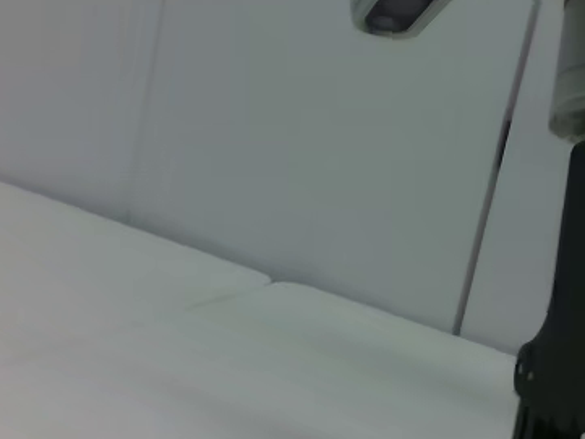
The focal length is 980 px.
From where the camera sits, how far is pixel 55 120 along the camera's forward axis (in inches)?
41.59

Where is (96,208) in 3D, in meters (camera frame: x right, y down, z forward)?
(-0.208, -0.012, 1.044)

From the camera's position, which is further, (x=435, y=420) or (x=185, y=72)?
(x=185, y=72)

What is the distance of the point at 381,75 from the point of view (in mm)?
897

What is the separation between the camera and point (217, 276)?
2.978 ft

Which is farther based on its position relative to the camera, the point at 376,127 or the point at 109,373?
the point at 376,127

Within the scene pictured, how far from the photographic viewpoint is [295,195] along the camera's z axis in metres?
0.94

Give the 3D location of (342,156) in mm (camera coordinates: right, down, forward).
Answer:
(47, -59, 921)

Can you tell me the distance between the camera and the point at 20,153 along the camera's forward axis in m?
1.08

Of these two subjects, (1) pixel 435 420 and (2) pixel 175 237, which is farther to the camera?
(2) pixel 175 237

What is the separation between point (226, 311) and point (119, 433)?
0.863ft

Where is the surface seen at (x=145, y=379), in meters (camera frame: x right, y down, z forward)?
(-0.095, 0.103, 0.638)

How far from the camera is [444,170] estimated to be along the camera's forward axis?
87.9 cm

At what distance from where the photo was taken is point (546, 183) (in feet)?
2.76

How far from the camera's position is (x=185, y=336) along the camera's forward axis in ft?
2.41

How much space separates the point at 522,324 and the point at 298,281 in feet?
0.70

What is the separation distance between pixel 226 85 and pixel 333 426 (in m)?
0.44

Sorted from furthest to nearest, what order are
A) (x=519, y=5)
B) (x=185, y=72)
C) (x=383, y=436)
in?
(x=185, y=72), (x=519, y=5), (x=383, y=436)

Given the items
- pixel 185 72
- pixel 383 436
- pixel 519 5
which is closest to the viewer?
pixel 383 436

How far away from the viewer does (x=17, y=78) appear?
1.07 metres

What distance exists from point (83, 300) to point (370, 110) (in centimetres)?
31.8

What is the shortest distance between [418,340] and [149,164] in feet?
1.13

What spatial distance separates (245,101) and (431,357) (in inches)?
12.42
